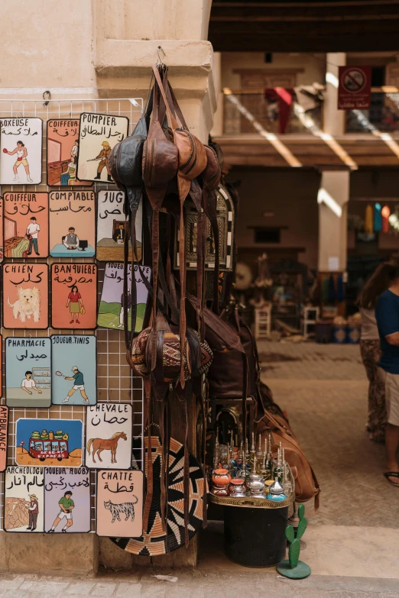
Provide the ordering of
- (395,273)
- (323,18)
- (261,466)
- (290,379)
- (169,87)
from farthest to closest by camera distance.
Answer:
(290,379)
(323,18)
(395,273)
(261,466)
(169,87)

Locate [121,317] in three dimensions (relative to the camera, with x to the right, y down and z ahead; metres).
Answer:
(-0.42, 0.10, 3.09)

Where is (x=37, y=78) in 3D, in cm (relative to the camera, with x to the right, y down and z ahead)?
(-88, -120, 309)

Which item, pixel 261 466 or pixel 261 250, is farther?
pixel 261 250

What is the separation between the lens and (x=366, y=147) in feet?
48.5

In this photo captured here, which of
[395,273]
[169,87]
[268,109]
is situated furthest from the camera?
[268,109]

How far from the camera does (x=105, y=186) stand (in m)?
3.12

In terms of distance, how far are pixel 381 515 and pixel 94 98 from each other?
11.2 feet

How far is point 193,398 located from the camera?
129 inches

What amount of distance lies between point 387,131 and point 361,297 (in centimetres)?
1087

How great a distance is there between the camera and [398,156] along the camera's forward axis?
584 inches

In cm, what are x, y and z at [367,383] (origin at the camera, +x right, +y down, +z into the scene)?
(259, 131, 882)

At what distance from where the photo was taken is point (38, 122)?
310 centimetres

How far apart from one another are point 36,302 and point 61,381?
461 mm

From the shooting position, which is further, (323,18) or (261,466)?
(323,18)

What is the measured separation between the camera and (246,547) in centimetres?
327

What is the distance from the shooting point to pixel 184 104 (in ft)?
10.2

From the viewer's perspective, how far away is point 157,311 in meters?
2.92

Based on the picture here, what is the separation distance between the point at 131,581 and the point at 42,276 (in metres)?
1.76

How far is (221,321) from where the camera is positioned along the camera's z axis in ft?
10.6

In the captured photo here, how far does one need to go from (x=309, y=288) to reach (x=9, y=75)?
519 inches

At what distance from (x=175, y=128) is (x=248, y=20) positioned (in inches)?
157
